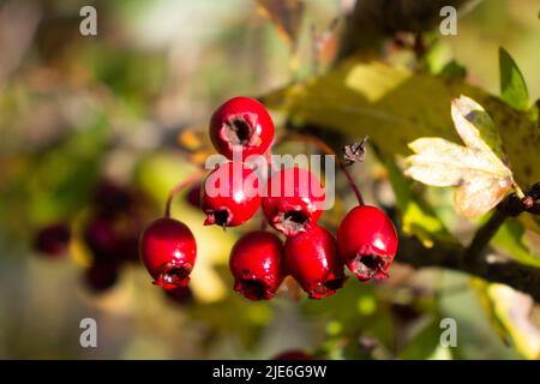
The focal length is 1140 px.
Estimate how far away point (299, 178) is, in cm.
17.8
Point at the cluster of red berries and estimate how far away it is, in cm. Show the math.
Pixel: (279, 210)
Opposite edges: (168, 210), (391, 261)
Size in pixels = √((391 - 168)² + (261 - 210)²) = 229 px
Physical size ≈ 3.6 cm
Distance = focal length × physical size / size in pixels = 1140 × 3.6 / 229 = 17.9 cm
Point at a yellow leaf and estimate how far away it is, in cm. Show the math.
Pixel: (465, 161)
Opposite edges: (451, 103), (484, 213)
Size in pixels = √((484 - 451)² + (213 - 103)²) = 115 px
Physical size ≈ 1.8 cm
Distance = focal length × physical size / size in pixels = 1140 × 1.8 / 115 = 17.8 cm
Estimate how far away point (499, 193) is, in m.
0.177
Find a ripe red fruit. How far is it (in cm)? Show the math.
Pixel: (367, 243)
Opposite edges: (363, 205), (372, 277)
Size in pixels = √((372 - 363)² + (277 - 205)²) = 73 px
Physical size ≈ 1.1 cm
Distance = focal length × physical size / size in pixels = 1140 × 1.1 / 73 = 17.2 cm
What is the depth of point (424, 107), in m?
0.206
